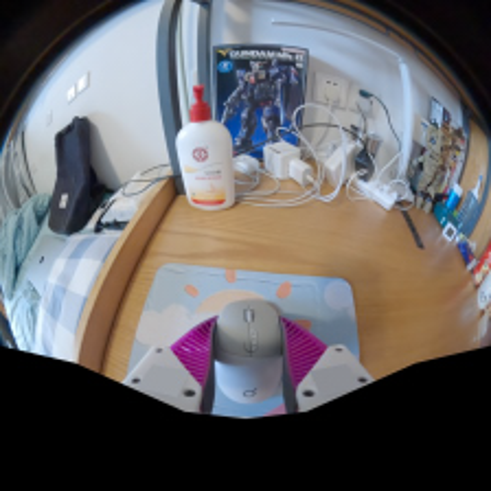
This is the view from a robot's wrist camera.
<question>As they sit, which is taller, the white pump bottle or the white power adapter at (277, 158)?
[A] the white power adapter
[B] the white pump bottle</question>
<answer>B</answer>
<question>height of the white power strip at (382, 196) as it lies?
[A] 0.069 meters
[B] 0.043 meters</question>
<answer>B</answer>
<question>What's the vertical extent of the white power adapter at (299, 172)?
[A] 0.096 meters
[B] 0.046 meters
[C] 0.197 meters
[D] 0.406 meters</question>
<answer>B</answer>
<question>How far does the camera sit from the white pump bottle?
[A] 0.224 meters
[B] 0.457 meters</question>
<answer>A</answer>
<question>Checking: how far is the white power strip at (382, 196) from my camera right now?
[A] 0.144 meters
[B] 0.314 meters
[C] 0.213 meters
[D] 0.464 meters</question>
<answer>B</answer>
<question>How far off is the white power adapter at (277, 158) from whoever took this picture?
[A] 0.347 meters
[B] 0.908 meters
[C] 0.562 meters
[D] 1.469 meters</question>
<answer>A</answer>
